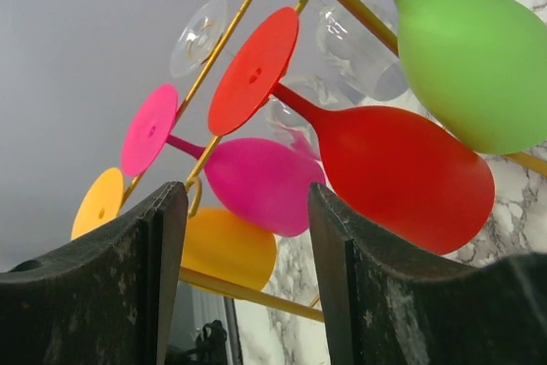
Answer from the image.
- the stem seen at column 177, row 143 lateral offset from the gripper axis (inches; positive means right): -2.3
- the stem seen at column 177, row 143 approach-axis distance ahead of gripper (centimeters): 11.2
